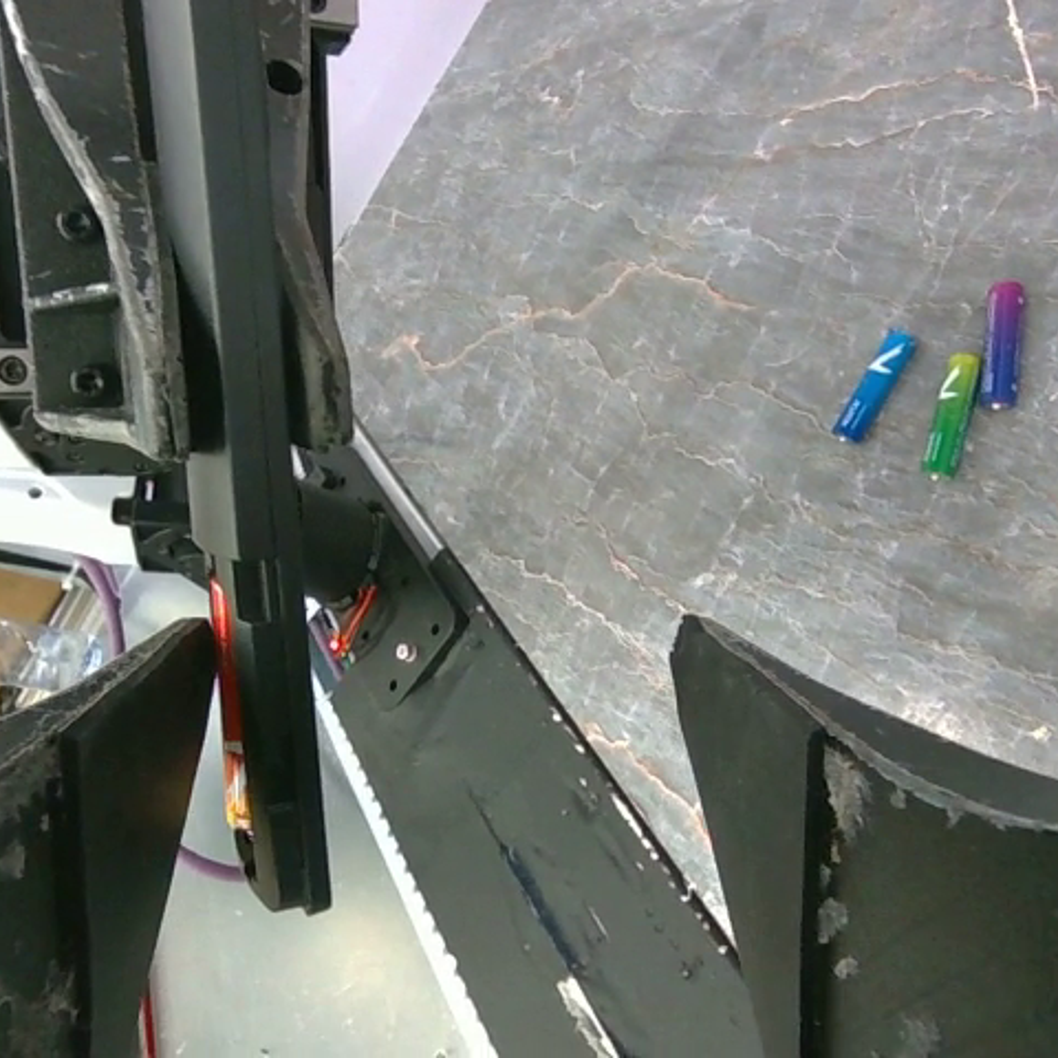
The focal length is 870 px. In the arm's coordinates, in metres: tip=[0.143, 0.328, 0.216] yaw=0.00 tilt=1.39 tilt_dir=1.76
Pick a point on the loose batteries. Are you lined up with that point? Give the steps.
Loose batteries: at (953, 397)
Going straight down, the gripper lands at: (439, 635)
Offset right in the picture ≈ 0.050 m
Offset up in the picture ≈ 0.113 m
Picture right, in the arm's axes = (cos(yaw), sin(yaw)) = (cos(0.00), sin(0.00)) = (1.000, 0.000)
Picture up, in the arm's axes = (-sin(yaw), cos(yaw)) = (0.000, 1.000)
Move = offset right * picture right + offset up * picture up = 0.050 * (1.000, 0.000) + 0.113 * (0.000, 1.000) = (0.050, 0.113) m
Target = tip + move = (0.143, 0.328) + (0.050, 0.113) = (0.193, 0.441) m
Distance to move = sqrt(0.050^2 + 0.113^2) = 0.124 m
Lined up (within 0.02 m)? 0.124 >= 0.02, so no
